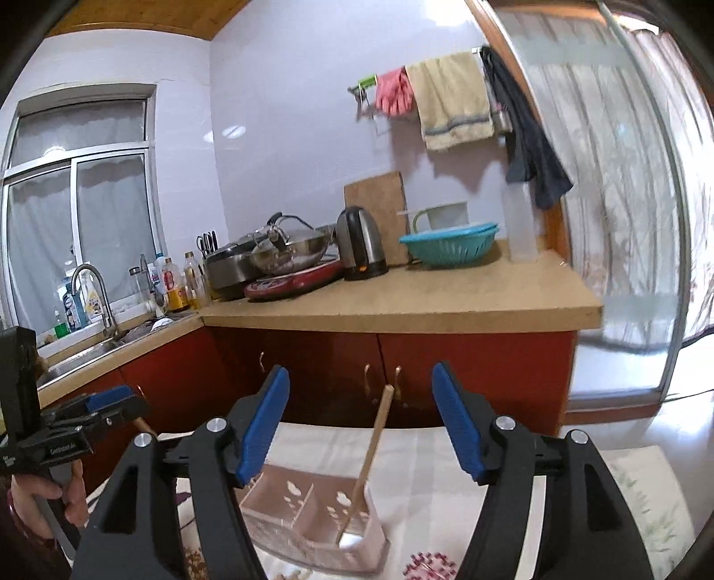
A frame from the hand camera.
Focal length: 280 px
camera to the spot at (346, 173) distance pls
About 41.0 in.

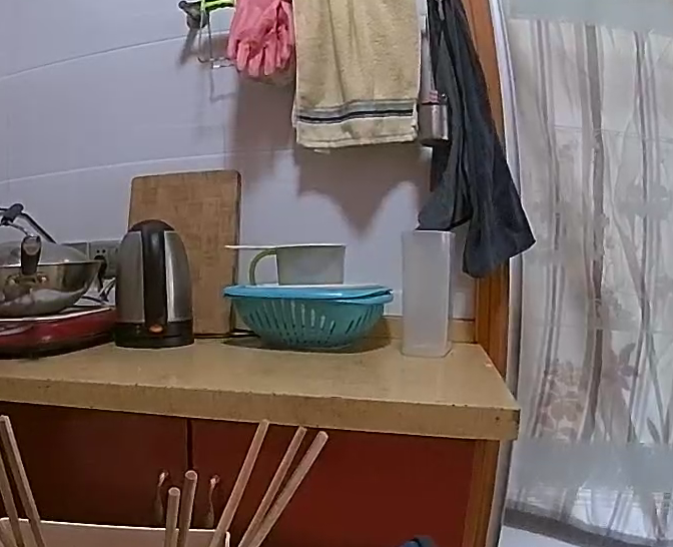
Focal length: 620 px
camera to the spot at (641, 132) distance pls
About 55.3 in.

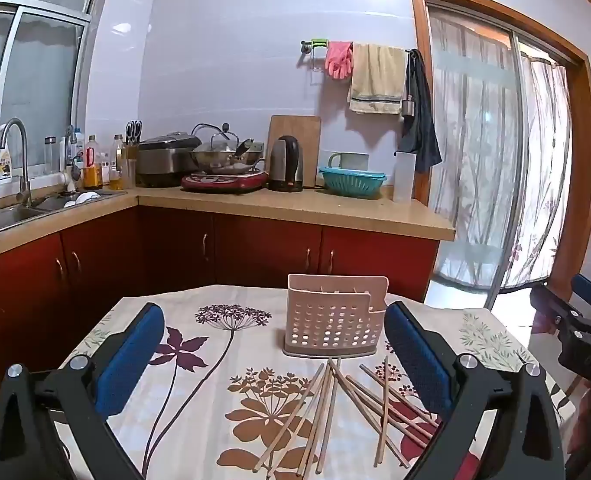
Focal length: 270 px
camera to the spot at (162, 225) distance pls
About 35.8 in.

